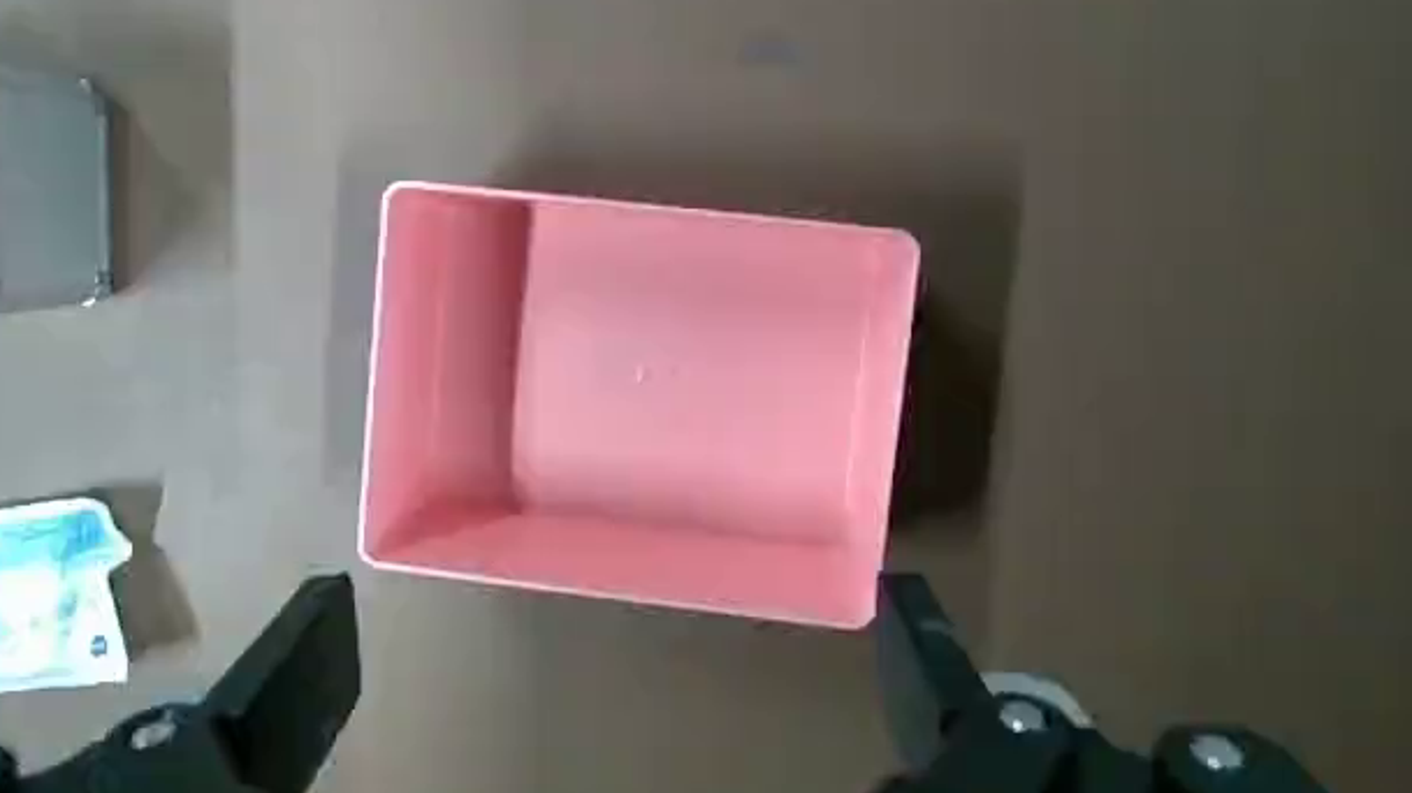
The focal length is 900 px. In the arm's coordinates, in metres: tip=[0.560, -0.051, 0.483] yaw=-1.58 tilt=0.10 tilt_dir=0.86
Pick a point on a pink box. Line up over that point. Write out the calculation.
Pink box: at (624, 559)
Going straight down, the gripper lands at: (717, 313)
Error right in the image ≈ -0.059 m
Error up in the image ≈ -0.154 m
Image right, in the arm's axes = (cos(yaw), sin(yaw)) = (cos(-1.58), sin(-1.58)) = (-0.009, -1.000)
Image up, in the arm's axes = (-sin(yaw), cos(yaw)) = (1.000, -0.009)
Move = error right × image right + error up × image up = -0.059 × (-0.009, -1.000) + (-0.154) × (1.000, -0.009) = (-0.153, 0.060) m
Target = tip + move = (0.560, -0.051) + (-0.153, 0.060) = (0.407, 0.009) m
Distance to move = √((-0.153)² + 0.060²) = 0.164 m
Lined up before the move (within 0.02 m)? 0.164 ≥ 0.02, so no
